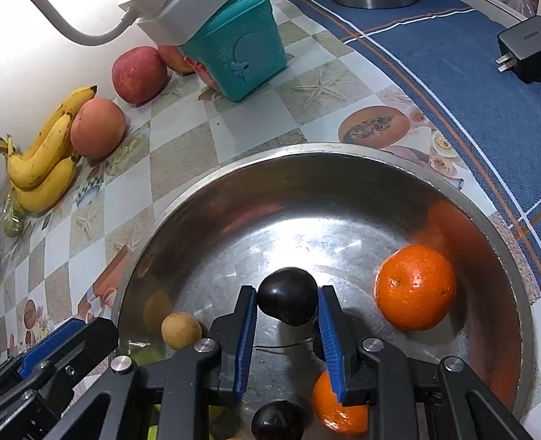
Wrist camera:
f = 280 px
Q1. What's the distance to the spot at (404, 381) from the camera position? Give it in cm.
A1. 5.8

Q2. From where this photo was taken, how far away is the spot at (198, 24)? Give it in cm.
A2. 15.1

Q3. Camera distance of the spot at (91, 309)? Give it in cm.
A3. 20.1

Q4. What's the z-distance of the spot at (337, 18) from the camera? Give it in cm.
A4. 24.8

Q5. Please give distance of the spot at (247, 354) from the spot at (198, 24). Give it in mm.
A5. 198

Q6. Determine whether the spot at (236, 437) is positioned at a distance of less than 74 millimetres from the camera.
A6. nope

